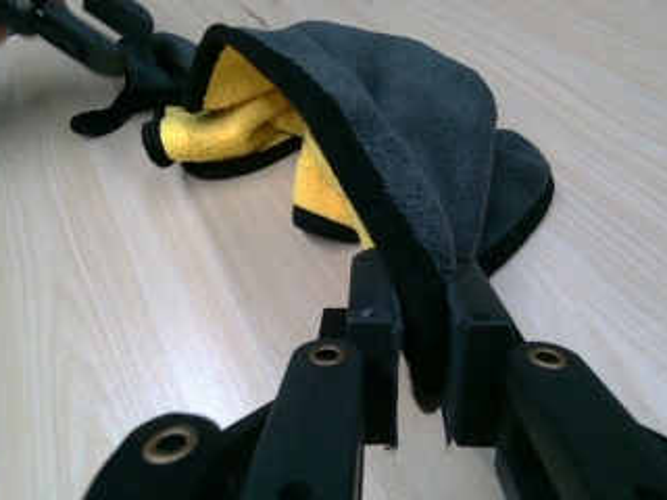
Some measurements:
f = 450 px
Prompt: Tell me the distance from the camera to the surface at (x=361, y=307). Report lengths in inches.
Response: Roughly 3.1in

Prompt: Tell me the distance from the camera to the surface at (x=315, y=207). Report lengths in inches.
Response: Roughly 8.7in

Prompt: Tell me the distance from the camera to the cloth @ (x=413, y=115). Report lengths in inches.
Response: Roughly 7.2in

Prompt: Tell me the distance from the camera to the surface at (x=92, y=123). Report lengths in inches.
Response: Roughly 12.2in

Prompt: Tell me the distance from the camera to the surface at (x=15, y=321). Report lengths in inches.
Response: Roughly 8.9in

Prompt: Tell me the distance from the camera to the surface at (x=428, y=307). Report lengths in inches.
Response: Roughly 3.4in

